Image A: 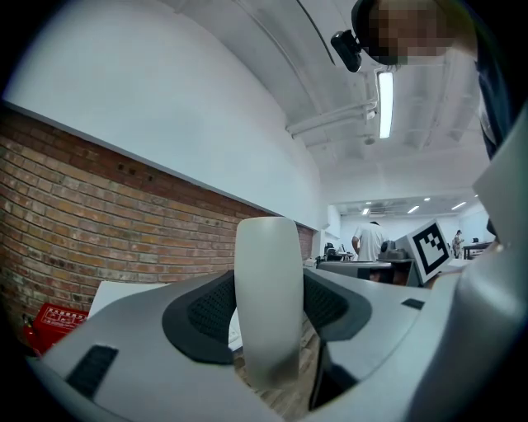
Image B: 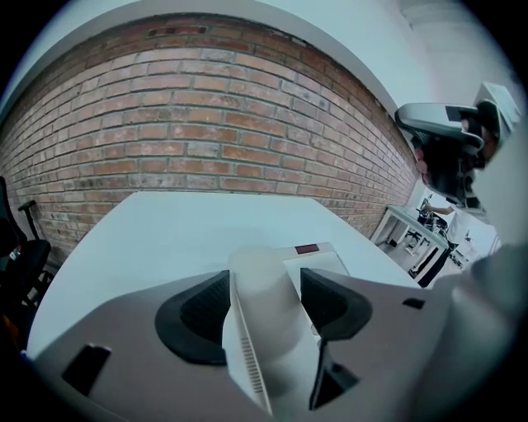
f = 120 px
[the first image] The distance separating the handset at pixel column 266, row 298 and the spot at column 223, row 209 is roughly 38.9 inches.
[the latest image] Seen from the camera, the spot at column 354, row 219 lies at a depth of 35.6 inches.
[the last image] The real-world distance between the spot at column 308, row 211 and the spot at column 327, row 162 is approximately 11.9 inches.
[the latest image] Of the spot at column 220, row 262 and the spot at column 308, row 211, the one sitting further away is the spot at column 308, row 211.
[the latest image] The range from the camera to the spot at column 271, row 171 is 19.8 inches.
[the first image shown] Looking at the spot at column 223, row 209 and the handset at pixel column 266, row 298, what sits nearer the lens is the handset at pixel column 266, row 298.
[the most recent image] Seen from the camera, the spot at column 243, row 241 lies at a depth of 10.9 inches.
